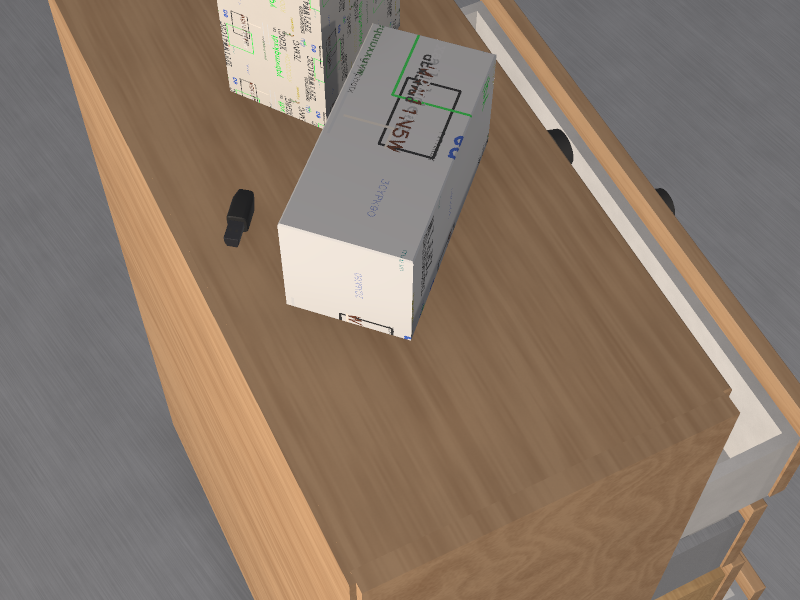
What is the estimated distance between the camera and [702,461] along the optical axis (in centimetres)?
70.5

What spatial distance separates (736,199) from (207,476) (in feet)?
2.223

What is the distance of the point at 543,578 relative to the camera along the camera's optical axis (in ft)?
2.424

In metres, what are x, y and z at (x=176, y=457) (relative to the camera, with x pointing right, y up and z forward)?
(-0.219, -0.154, 1.329)

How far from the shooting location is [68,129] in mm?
1546

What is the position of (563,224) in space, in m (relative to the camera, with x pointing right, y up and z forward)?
(0.088, 0.041, 0.730)

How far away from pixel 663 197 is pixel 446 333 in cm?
32.0

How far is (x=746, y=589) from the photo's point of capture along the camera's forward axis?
1150mm

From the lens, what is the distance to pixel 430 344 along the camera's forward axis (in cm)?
69.0

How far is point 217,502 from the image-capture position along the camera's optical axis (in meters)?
1.202

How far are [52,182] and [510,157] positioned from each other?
34.49 inches

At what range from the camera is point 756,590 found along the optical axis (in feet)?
3.736

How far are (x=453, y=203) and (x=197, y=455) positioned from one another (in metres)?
0.576

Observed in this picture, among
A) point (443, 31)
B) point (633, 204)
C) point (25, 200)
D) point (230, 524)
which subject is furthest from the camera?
point (25, 200)

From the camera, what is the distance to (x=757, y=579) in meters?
1.144

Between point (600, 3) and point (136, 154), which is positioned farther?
point (600, 3)

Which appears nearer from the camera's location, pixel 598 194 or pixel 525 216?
pixel 525 216
